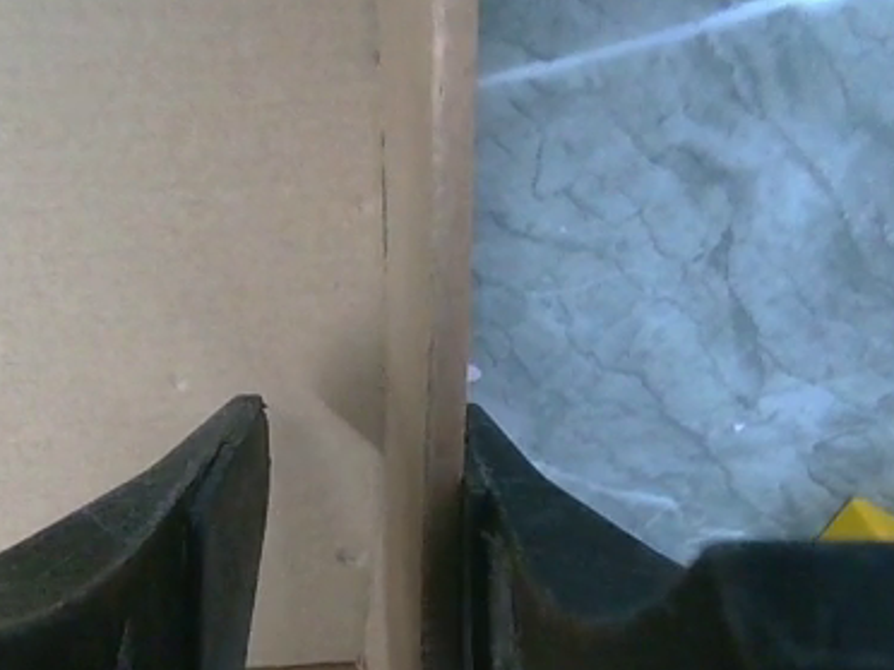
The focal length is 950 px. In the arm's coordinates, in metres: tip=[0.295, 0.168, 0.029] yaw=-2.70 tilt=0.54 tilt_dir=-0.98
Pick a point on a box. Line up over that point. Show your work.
Box: pixel (39, 87)
Going straight down, the gripper lands at: (380, 368)
Error right in the picture ≈ -0.054 m
Error up in the picture ≈ 0.048 m
Picture right, in the arm's axes = (cos(yaw), sin(yaw)) = (cos(-2.70), sin(-2.70)) = (-0.904, -0.427)
Picture up, in the arm's axes = (-sin(yaw), cos(yaw)) = (0.427, -0.904)
Move = error right × picture right + error up × picture up = -0.054 × (-0.904, -0.427) + 0.048 × (0.427, -0.904) = (0.069, -0.020) m
Goal = tip + move = (0.295, 0.168) + (0.069, -0.020) = (0.364, 0.148) m
Length of the move = √(0.069² + (-0.020)²) = 0.072 m
Lined up before moving (within 0.02 m)? 0.072 ≥ 0.02, so no
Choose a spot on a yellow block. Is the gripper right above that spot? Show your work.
Yellow block: pixel (861, 519)
Going straight down, the gripper lands at: (380, 368)
Error right in the picture ≈ 0.086 m
Error up in the picture ≈ -0.025 m
Picture right, in the arm's axes = (cos(yaw), sin(yaw)) = (cos(-2.70), sin(-2.70)) = (-0.904, -0.427)
Picture up, in the arm's axes = (-sin(yaw), cos(yaw)) = (0.427, -0.904)
Move = error right × picture right + error up × picture up = 0.086 × (-0.904, -0.427) + (-0.025) × (0.427, -0.904) = (-0.088, -0.014) m
Goal = tip + move = (0.295, 0.168) + (-0.088, -0.014) = (0.207, 0.154) m
Length of the move = √((-0.088)² + (-0.014)²) = 0.089 m
Lined up (within 0.02 m)? 0.089 ≥ 0.02, so no
